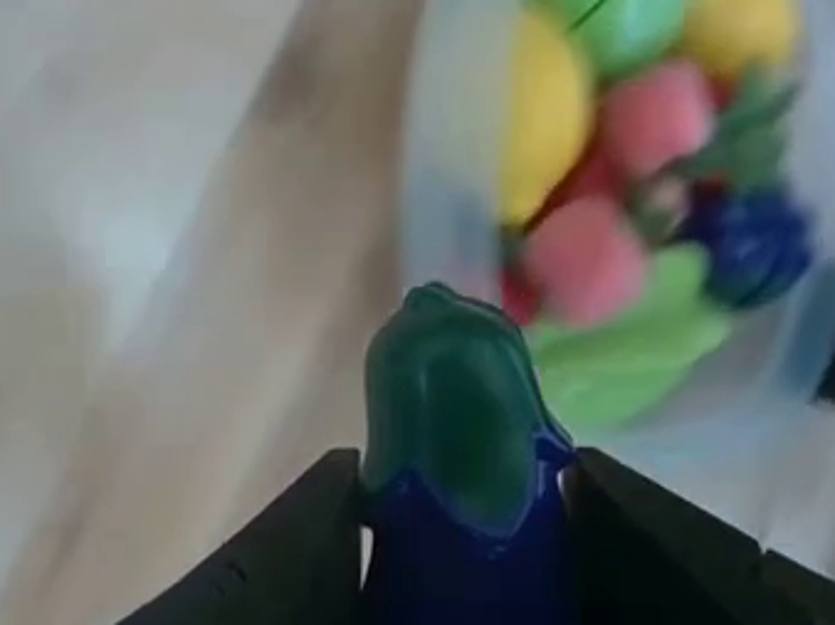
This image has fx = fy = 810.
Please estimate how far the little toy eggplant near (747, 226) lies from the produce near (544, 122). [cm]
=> Straight line: 7 centimeters.
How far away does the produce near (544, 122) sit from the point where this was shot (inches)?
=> 8 inches, roughly.
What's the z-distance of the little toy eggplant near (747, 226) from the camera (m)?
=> 0.22 meters.
